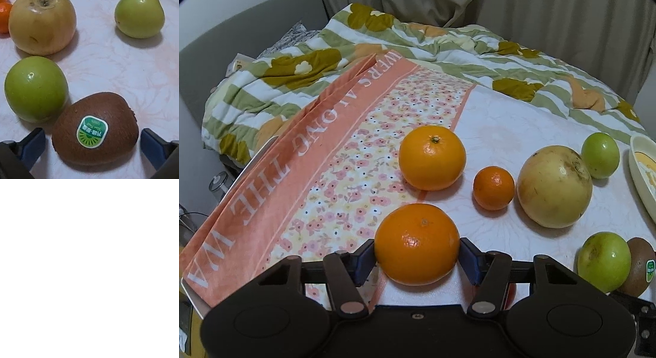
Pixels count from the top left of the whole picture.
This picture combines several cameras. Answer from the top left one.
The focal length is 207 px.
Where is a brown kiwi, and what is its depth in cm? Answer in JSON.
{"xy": [94, 128], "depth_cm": 13.1}
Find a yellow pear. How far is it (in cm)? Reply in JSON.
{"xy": [41, 19], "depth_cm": 17.7}
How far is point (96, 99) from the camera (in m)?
0.145
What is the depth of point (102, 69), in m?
0.206
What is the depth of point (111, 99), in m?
0.146
